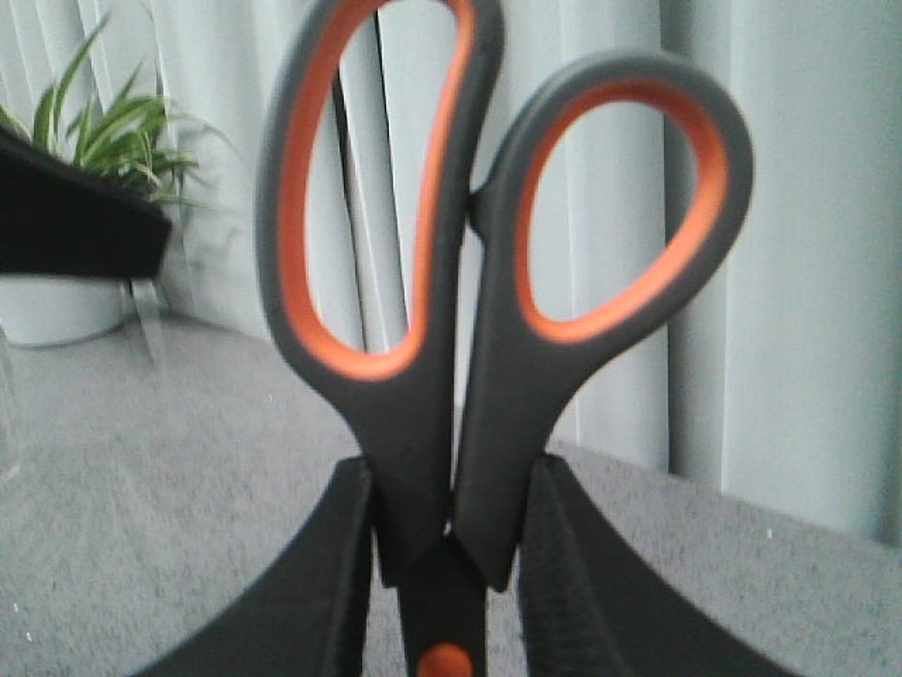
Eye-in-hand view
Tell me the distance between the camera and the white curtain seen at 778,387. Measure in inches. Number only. 17.3
